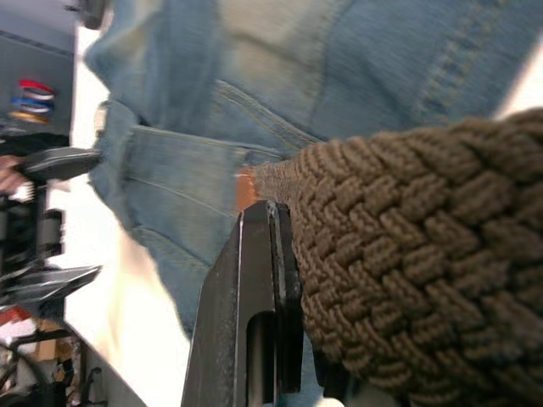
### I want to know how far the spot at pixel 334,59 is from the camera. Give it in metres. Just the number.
0.17

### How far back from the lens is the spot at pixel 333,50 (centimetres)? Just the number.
17

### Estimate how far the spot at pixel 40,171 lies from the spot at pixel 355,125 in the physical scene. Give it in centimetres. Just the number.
22

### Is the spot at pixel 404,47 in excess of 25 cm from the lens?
No

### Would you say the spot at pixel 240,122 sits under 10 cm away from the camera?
No

